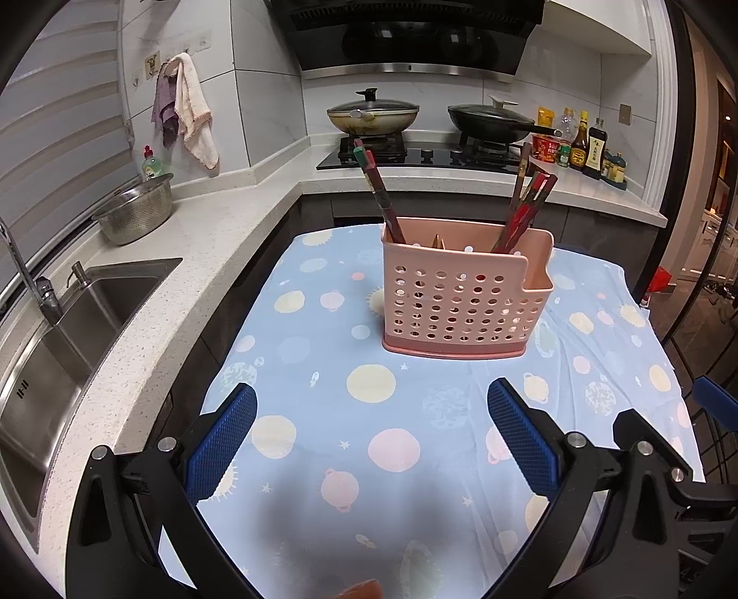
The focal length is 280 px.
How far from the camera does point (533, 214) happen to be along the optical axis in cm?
23.7

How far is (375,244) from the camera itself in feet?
1.669

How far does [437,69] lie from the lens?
0.847 meters

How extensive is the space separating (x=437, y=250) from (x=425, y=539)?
256 mm

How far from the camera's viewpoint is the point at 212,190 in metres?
0.724

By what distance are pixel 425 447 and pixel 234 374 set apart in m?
0.237

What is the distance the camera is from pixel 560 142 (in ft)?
2.898

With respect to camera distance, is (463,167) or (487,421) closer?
(487,421)

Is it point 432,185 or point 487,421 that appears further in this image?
point 432,185

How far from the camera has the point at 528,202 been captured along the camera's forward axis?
248mm

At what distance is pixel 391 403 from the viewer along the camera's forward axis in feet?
0.931

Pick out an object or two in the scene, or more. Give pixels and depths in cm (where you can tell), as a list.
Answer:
- metal colander (136,215): 50.7 cm
- white speckled countertop (203,258): 42.1 cm
- steel sink (68,323)
- blue tablecloth (322,414): 27.7 cm
- green dish soap bottle (150,164): 61.9 cm

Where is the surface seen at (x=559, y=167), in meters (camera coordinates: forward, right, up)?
(0.892, 0.787, 0.547)

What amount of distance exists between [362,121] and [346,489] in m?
0.906

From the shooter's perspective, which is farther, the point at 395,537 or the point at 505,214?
the point at 505,214

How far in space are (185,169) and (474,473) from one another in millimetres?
1001

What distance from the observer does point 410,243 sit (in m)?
0.305

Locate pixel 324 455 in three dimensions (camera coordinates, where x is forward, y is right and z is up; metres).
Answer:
(0.243, -0.044, -0.151)
